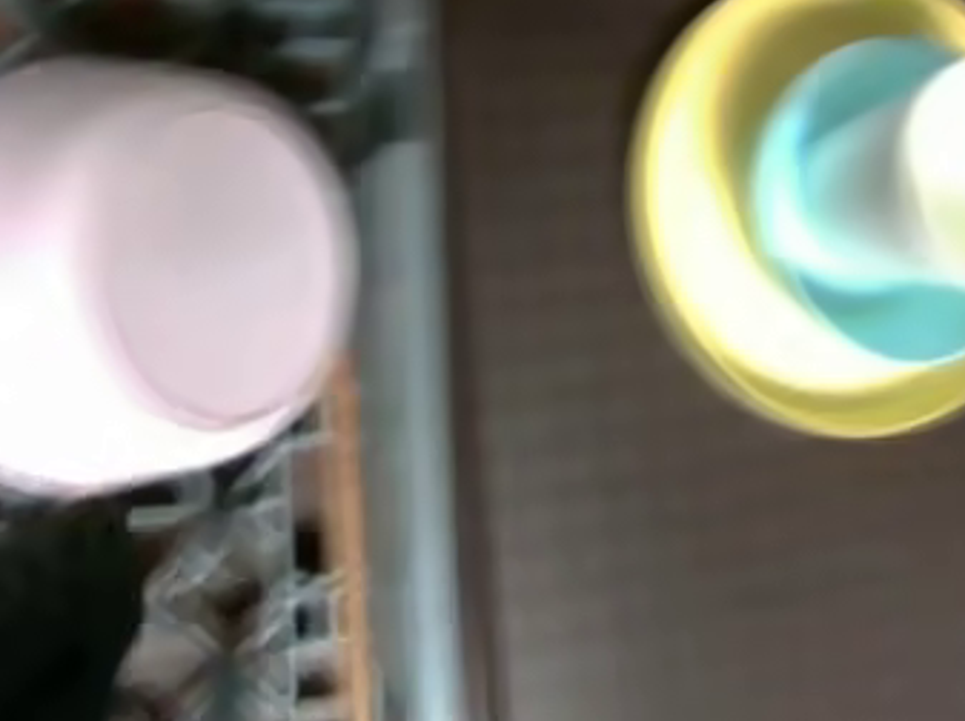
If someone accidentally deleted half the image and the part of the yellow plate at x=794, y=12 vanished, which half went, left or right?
right
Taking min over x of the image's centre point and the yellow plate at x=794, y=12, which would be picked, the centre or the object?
the centre
